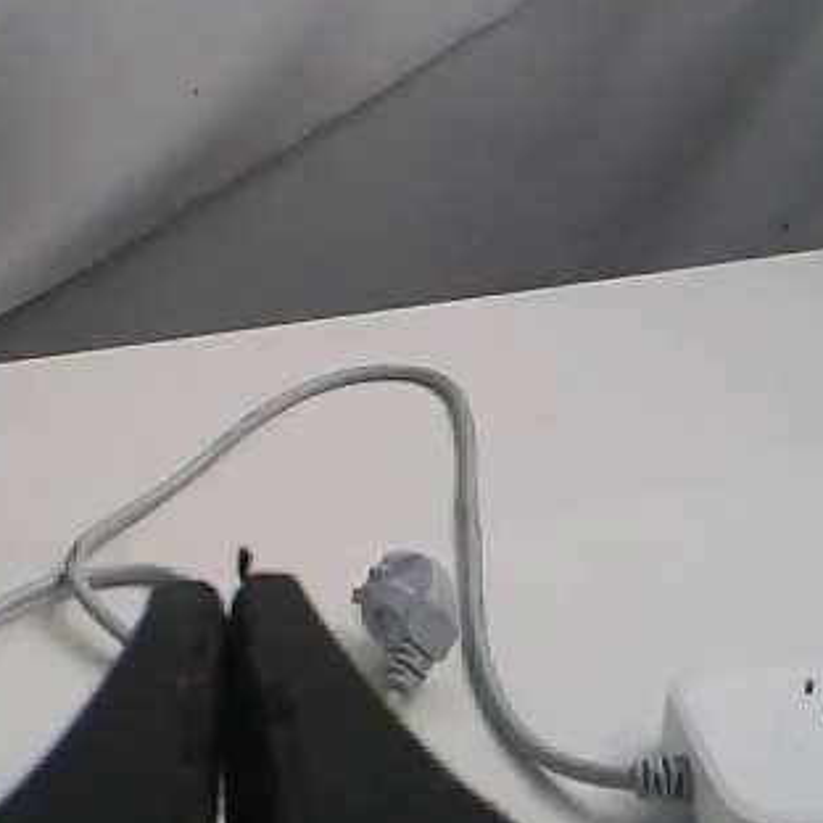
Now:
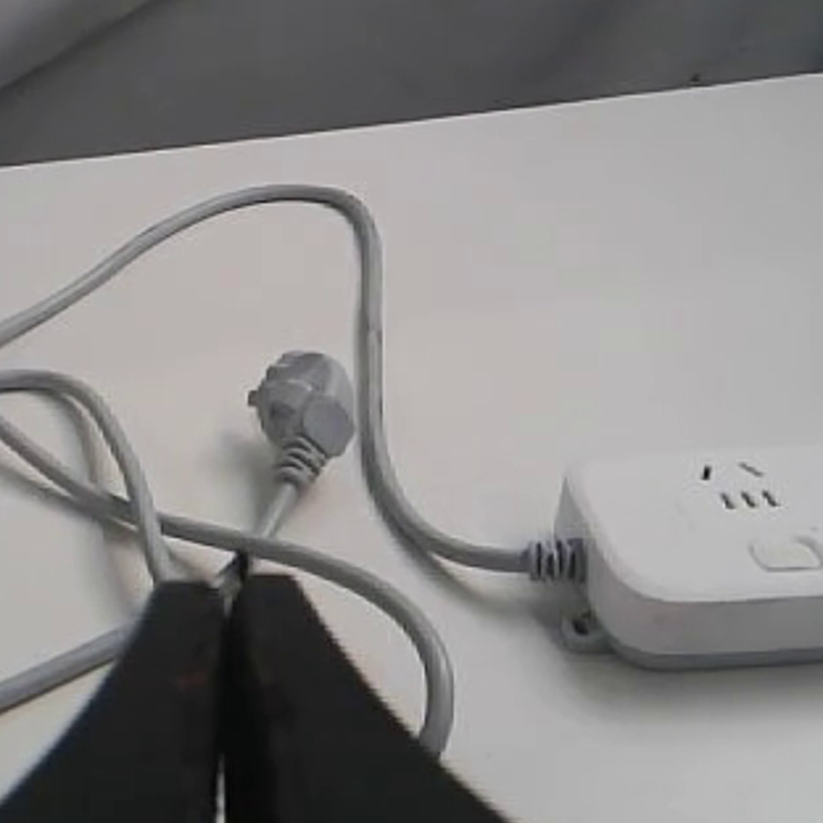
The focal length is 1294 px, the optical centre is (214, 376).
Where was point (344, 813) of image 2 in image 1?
on the gripper
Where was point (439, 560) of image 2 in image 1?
[546, 773]
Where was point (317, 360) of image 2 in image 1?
[418, 561]
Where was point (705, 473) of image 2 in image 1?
[808, 687]
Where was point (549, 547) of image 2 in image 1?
[656, 764]
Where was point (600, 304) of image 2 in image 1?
[695, 491]
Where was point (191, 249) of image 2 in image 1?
[291, 433]
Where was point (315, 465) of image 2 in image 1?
[420, 671]
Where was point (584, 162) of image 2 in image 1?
[674, 337]
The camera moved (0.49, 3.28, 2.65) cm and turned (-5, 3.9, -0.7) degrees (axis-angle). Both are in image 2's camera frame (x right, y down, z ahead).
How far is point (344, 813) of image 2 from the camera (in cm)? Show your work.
In image 1: it moves with the camera, so can't triangulate
Estimated depth ≈ 7.7 cm
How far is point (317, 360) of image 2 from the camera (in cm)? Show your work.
In image 1: (418, 561)
Lens distortion: small
Without the rotation = (418, 561) rotated by (5, -3.9, 0.7) degrees = (326, 448)
Shift in y = 448 - 360 = 88 px
Pixels from centre = 448 - 376 = 72 px
Depth = (focal length · move down - pixels from centre · move ahead) / shift = (1294 · 3.28 - 72 · 2.65) / 88 = (4244.32 - 190.8) / 88 = 4053.52 / 88 = 46.1 cm
